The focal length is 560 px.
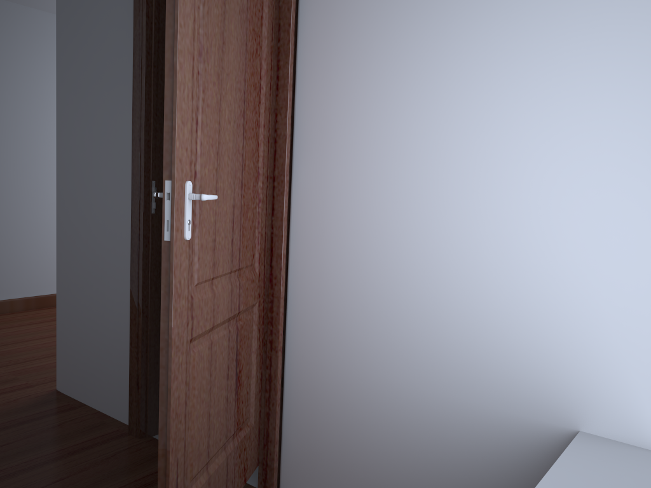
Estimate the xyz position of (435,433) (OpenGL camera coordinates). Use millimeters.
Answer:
(320, -548, -1634)

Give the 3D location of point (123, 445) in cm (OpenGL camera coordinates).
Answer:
(-85, -85, -238)

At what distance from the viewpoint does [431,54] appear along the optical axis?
1.58 meters

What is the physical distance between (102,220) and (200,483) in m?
1.52

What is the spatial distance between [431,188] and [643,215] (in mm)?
539

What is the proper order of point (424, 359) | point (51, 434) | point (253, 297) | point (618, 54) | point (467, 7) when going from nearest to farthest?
point (618, 54) < point (467, 7) < point (424, 359) < point (253, 297) < point (51, 434)

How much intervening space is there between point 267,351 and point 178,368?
2.10ft

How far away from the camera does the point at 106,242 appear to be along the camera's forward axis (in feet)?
8.60

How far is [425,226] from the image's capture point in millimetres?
1621

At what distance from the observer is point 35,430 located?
8.17 feet

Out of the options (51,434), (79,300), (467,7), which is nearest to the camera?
(467,7)

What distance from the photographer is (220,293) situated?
5.11ft

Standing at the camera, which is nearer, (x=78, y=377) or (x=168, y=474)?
(x=168, y=474)

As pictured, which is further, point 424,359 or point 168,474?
point 424,359

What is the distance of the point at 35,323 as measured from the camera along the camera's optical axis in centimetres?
432

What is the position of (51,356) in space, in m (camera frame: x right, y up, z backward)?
(-1.71, -0.71, -3.52)

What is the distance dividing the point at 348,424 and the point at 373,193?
2.46 feet

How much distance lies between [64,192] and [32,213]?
2.18 m

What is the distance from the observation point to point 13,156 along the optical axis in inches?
178

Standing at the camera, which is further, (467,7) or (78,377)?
(78,377)

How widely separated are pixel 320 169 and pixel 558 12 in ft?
2.68

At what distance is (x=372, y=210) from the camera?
5.67 ft

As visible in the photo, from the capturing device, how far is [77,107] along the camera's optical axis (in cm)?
271
